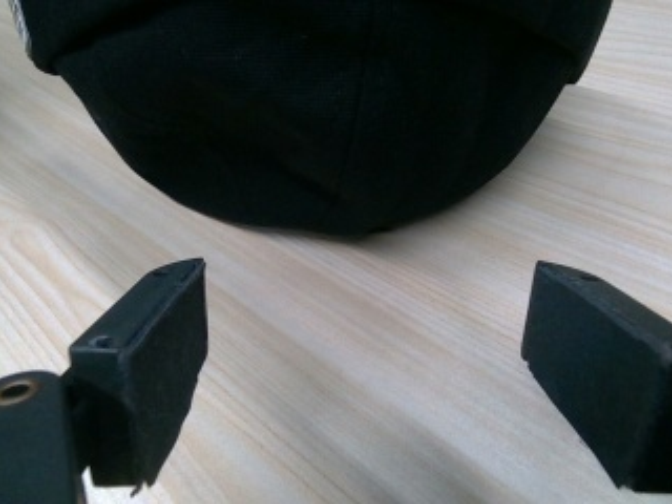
Question: So how far away from us is the surface at column 622, row 263 in this picture in cm? Round it. Answer in a sentence.
Answer: The surface at column 622, row 263 has a depth from the camera of 17 cm.

Question: closer one? the surface at column 624, row 169 / the surface at column 49, row 400
Answer in a sentence.
Answer: Between the surface at column 624, row 169 and the surface at column 49, row 400, the lens is nearest to the surface at column 49, row 400.

Question: Determine whether the surface at column 127, row 236 is positioned at a distance of less than 9 cm from the camera. (Y/N)
Answer: N.

Question: distance from the surface at column 622, row 263 to the surface at column 49, row 400 in cm? Round it. Answer in a sentence.
Answer: A straight line from the surface at column 622, row 263 to the surface at column 49, row 400 would be 18 cm long.

Question: Can you see whether the surface at column 248, row 410 or the surface at column 639, row 91 is farther from the camera? Answer in a sentence.
Answer: Looking at the surface at column 248, row 410 and the surface at column 639, row 91, the one further back is the surface at column 639, row 91.

